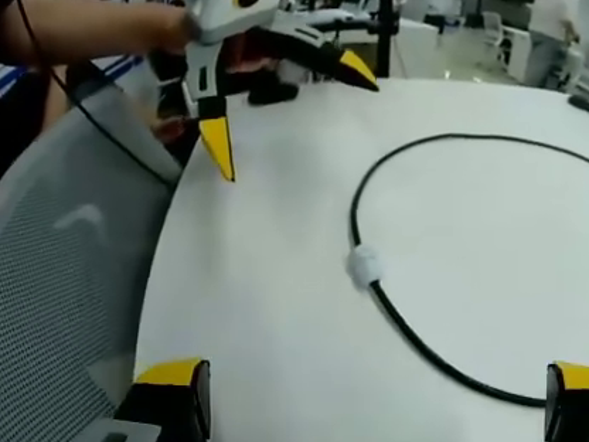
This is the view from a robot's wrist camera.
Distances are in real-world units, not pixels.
The vector from pixel (128, 269) to pixel (343, 400) has a length of 23.1 cm.
From the viewpoint of this photo, pixel (207, 29) is 20.7 cm away.
The camera sees pixel (407, 152) at a depth of 36.0 cm.
